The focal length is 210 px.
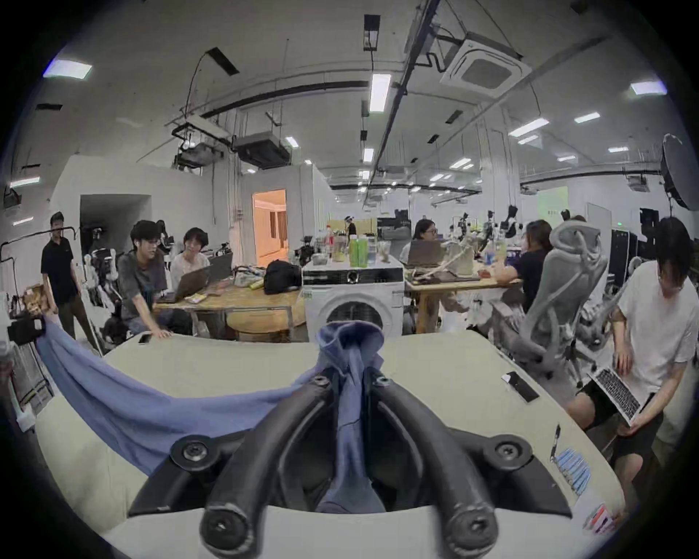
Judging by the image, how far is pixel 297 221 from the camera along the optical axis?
5.81 m

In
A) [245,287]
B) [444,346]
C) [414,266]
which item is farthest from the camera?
[414,266]

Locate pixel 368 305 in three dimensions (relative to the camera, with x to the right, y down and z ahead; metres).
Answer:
(0.111, 0.147, 1.197)

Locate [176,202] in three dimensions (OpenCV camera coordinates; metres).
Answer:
(-4.319, -1.924, 3.742)

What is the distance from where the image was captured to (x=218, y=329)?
1.47 metres

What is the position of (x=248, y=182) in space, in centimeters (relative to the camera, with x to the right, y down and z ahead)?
(-307.0, -298.5, 539.4)

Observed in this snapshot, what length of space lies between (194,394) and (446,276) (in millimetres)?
1368

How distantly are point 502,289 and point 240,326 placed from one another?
180.4 cm

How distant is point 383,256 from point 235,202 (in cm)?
579.5

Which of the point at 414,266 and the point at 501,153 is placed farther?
the point at 501,153

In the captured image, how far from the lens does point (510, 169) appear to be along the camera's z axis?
425.5 centimetres

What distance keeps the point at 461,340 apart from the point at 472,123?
21.383ft

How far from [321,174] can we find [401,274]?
645.7 cm

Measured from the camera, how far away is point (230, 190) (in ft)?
16.44

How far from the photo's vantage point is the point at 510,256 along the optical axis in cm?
136.2

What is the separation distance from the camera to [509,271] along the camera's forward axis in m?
1.03

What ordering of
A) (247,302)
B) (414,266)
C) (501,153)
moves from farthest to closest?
1. (501,153)
2. (414,266)
3. (247,302)

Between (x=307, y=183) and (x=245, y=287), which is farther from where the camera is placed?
(x=307, y=183)

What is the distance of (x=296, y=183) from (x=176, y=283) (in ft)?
16.61

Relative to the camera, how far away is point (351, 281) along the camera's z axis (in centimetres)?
115.1

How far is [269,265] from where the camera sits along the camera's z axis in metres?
1.17

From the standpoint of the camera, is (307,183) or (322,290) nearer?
(322,290)

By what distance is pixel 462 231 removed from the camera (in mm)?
5596
